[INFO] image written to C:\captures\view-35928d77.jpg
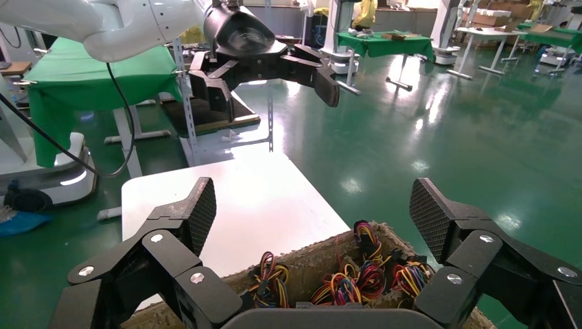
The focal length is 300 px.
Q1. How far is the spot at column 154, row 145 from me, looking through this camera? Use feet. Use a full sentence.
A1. Measured from the camera, the spot at column 154, row 145 is 7.4 feet away.

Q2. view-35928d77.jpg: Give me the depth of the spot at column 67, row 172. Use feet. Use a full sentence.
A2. In camera coordinates, the spot at column 67, row 172 has a depth of 5.3 feet.

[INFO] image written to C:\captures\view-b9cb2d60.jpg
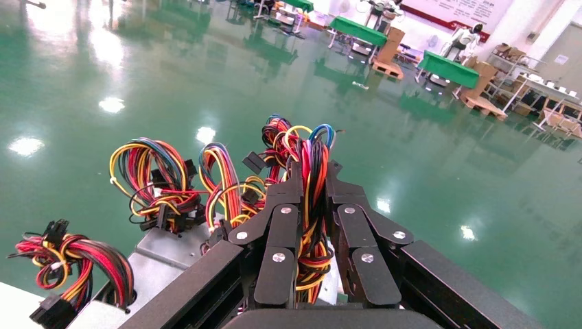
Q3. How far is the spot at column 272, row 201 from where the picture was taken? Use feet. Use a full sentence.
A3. The distance from the camera to the spot at column 272, row 201 is 0.4 feet.

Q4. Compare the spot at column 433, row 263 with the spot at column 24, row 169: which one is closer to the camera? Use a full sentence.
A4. In the depth comparison of the spot at column 433, row 263 and the spot at column 24, row 169, the closer one is the spot at column 433, row 263.

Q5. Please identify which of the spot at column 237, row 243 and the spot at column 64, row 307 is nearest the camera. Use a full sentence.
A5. Of the spot at column 64, row 307 and the spot at column 237, row 243, the one nearer the lens is the spot at column 237, row 243.

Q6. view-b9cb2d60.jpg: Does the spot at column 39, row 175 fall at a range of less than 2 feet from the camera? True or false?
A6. false

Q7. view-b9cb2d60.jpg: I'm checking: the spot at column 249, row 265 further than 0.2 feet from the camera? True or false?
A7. true

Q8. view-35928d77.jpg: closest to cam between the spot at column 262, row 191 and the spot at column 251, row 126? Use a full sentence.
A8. Comparing the spot at column 262, row 191 and the spot at column 251, row 126, the smaller distance from the camera belongs to the spot at column 262, row 191.

